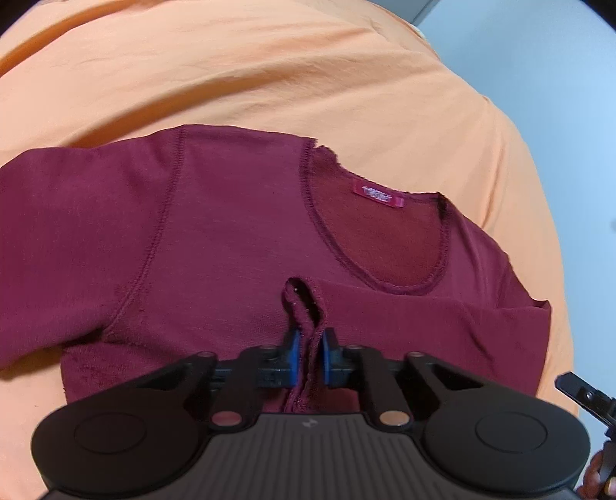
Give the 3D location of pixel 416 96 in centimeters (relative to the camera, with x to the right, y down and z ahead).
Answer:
(16.8, -25.9, 36.2)

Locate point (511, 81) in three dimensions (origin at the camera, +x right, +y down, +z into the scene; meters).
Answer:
(1.401, -1.253, 1.265)

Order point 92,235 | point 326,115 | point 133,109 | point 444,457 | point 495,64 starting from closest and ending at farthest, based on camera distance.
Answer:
point 444,457, point 92,235, point 133,109, point 326,115, point 495,64

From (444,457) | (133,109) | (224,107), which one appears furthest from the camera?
(224,107)

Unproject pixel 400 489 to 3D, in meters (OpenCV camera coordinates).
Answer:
(0.018, 0.043, 0.039)

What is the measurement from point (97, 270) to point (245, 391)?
0.131 meters

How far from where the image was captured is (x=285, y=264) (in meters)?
0.194

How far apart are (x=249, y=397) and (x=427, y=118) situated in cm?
42.6

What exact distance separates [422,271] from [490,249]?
12.7 cm

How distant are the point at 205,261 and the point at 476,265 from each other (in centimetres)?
27.7

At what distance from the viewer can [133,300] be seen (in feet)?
0.461

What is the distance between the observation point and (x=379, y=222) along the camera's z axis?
249 mm

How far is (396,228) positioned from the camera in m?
0.256

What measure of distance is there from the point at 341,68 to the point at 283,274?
27.7 centimetres

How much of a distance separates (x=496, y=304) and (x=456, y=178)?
17.1cm

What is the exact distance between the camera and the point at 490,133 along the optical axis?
0.421m

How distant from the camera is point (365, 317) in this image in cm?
16.3

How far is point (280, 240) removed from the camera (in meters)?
0.199

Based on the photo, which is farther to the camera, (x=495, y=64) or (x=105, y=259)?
(x=495, y=64)

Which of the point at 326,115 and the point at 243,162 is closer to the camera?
the point at 243,162

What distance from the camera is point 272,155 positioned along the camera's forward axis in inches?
8.58

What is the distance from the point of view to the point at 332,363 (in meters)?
0.097

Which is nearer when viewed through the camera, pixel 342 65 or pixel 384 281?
pixel 384 281
